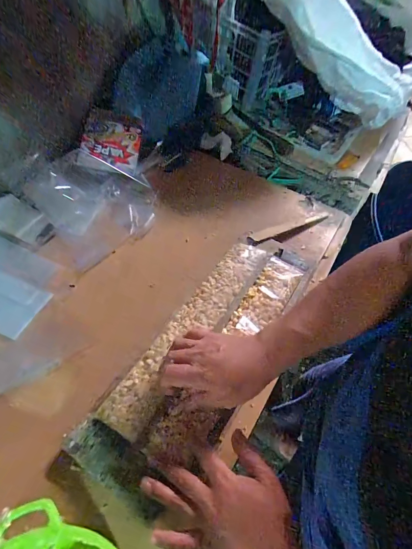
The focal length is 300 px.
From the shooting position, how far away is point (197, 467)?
0.356m

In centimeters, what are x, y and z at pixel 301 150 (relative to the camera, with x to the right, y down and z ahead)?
(25.6, -33.3, 79.9)

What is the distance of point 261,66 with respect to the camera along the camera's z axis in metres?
0.786

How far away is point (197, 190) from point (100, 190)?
0.230 metres

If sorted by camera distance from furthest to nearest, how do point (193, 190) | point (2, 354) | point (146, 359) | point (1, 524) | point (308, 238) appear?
point (193, 190)
point (308, 238)
point (2, 354)
point (146, 359)
point (1, 524)

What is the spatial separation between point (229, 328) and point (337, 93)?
0.734 metres

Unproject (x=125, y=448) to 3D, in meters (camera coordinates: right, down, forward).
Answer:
(-0.100, 0.216, 0.369)

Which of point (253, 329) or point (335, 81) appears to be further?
point (335, 81)

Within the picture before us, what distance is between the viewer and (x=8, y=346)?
1.632ft

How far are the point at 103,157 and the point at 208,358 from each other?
574 millimetres

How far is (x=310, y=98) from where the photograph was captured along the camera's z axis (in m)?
0.842

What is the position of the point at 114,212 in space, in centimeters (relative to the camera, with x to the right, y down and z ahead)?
(-21.0, -14.2, 68.3)

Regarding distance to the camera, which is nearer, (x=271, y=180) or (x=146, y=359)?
(x=146, y=359)

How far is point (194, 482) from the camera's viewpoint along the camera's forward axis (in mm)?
339

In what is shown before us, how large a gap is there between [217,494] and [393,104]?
971 millimetres

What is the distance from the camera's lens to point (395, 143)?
0.921m

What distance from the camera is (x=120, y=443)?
0.374m

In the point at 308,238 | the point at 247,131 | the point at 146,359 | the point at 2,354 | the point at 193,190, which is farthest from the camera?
the point at 247,131

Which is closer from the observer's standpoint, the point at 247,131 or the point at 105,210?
the point at 105,210

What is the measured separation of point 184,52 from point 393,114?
0.588m

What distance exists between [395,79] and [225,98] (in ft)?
1.508

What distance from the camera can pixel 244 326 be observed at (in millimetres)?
464

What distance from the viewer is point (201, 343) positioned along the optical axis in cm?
38.4
